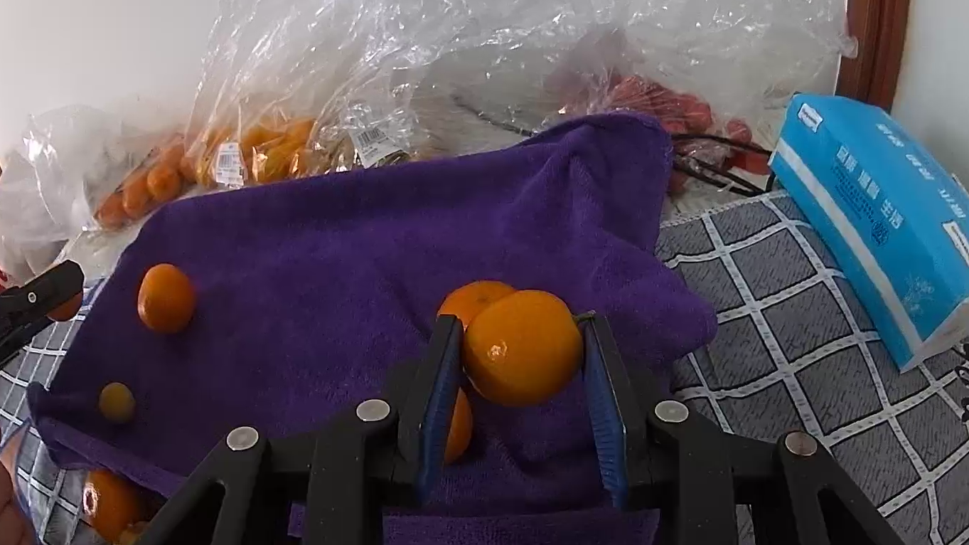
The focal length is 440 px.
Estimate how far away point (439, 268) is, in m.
0.229
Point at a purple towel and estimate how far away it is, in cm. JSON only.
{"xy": [322, 283], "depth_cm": 22.9}
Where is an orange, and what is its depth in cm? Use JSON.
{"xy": [523, 344], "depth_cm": 10.6}
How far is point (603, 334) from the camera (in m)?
0.106
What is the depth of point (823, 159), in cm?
19.1
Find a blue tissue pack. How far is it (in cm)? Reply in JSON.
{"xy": [883, 241], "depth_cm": 15.0}
